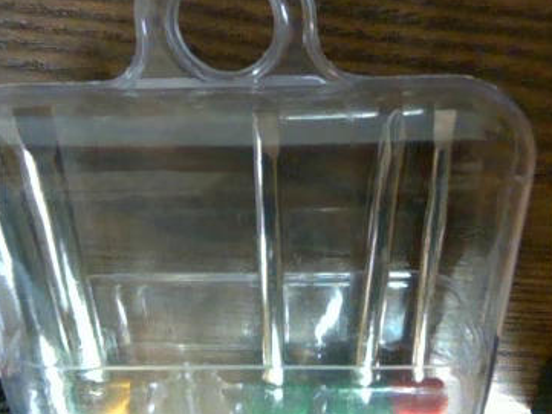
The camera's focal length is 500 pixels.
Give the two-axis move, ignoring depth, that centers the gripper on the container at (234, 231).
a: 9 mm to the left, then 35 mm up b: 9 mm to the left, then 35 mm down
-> a: 9 mm to the left, then 35 mm up
